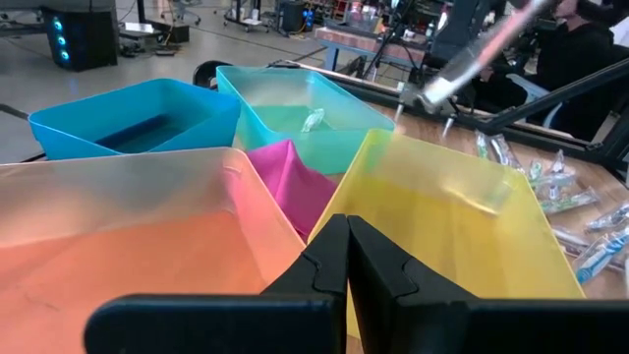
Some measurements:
the orange bin at (162, 222) along-axis offset from fingertips: 19.3 cm
required lateral move for the orange bin at (162, 222): Left
the yellow bin at (448, 202) left-right relation to gripper: Right
the yellow bin at (448, 202) along-axis offset from fingertips: 32.7 cm
